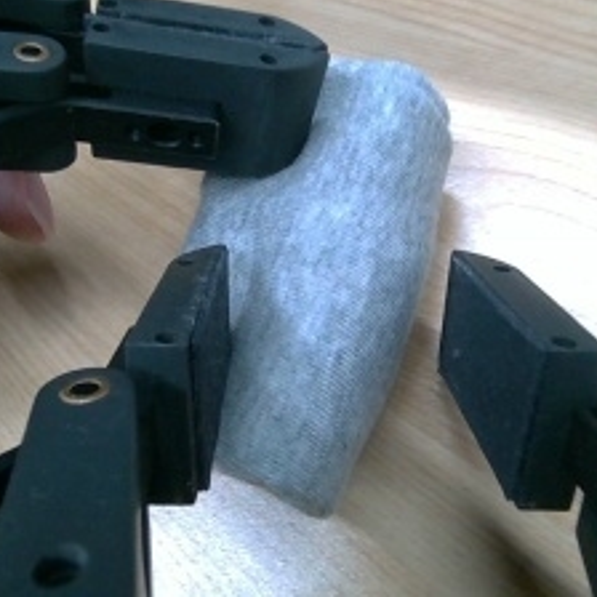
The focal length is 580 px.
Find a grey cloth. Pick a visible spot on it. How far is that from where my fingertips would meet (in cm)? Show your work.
Where the fingertips would meet: at (335, 310), depth ~ 11.2 cm
Grey cloth: at (323, 227), depth ~ 9.1 cm
Forward = object depth - fingertip depth = 9.1 - 11.2 = -2.1 cm
Right of the fingertips ~ -0.3 cm
Down from the fingertips ~ -1.4 cm
Straight-line distance = sqrt(forward**2 + right**2 + down**2) = sqrt((-2.1)**2 + (-0.3)**2 + (-1.4)**2) = 2.5 cm
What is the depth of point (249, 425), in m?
0.087
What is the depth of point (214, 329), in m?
0.082
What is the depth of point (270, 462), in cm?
8.5
